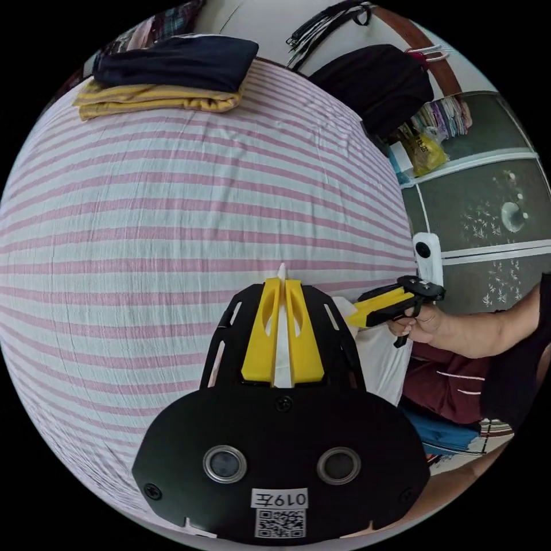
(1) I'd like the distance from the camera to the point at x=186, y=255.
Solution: The point at x=186, y=255 sits about 7.1 in away.
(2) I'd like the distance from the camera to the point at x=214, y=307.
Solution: The point at x=214, y=307 sits about 7.7 in away.
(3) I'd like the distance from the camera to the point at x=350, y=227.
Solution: The point at x=350, y=227 sits about 12.8 in away.
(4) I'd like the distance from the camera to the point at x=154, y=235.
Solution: The point at x=154, y=235 sits about 6.3 in away.
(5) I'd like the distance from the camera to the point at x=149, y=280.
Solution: The point at x=149, y=280 sits about 6.2 in away.
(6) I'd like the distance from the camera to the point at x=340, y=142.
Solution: The point at x=340, y=142 sits about 12.8 in away.
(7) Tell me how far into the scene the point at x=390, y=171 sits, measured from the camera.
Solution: Around 19.7 in.
